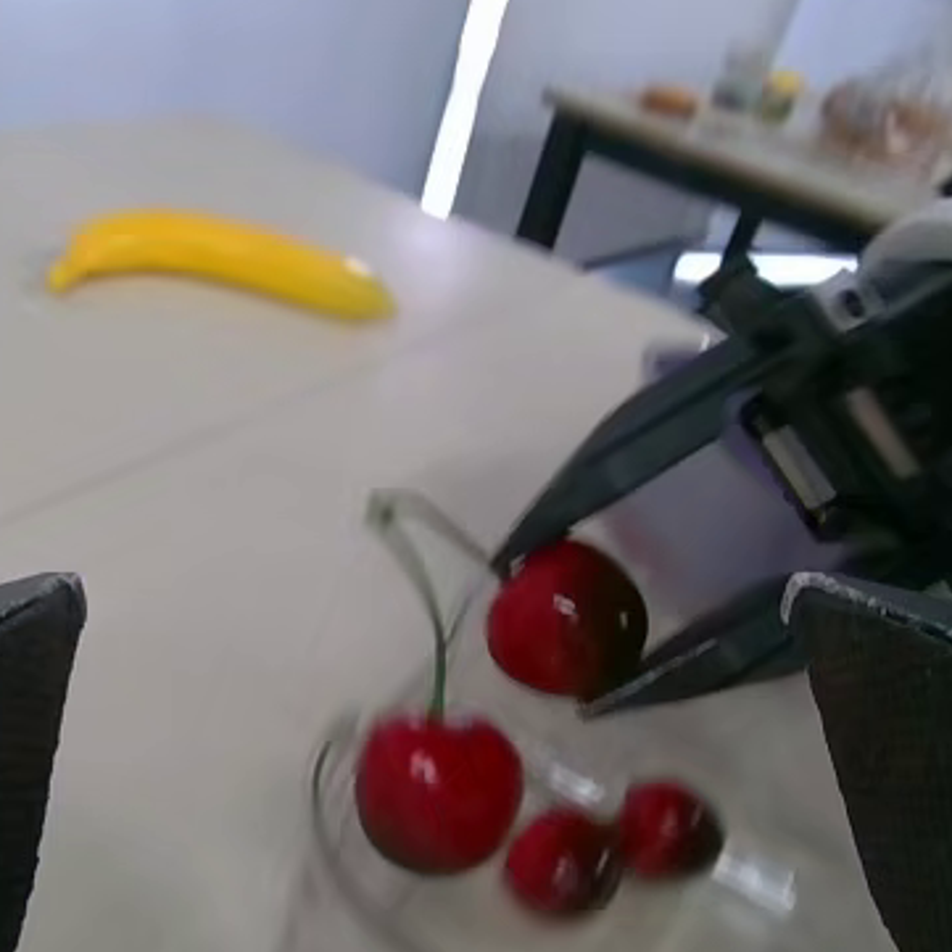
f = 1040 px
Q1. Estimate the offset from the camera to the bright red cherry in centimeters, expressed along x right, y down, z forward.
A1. (4.1, 1.6, 19.2)

